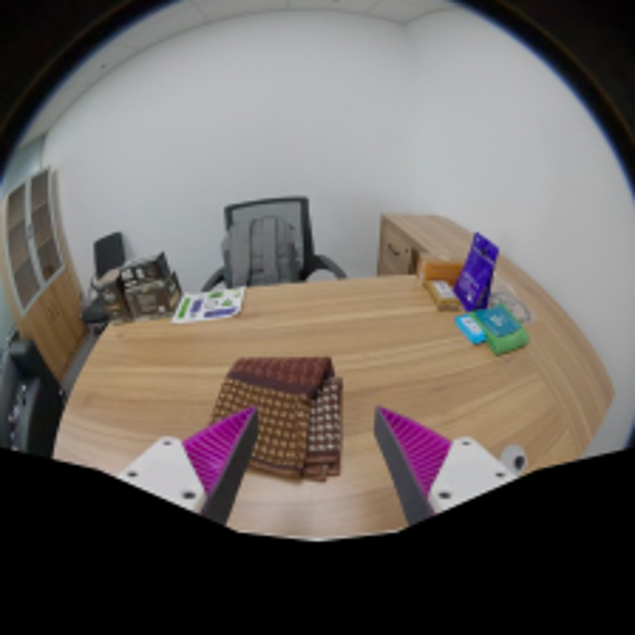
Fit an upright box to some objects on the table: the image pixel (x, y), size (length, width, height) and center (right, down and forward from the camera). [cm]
1. brown patterned scarf: [299, 401], [18.6, 16.4, 7.3], [-5.8, 14.0, 33.0] cm

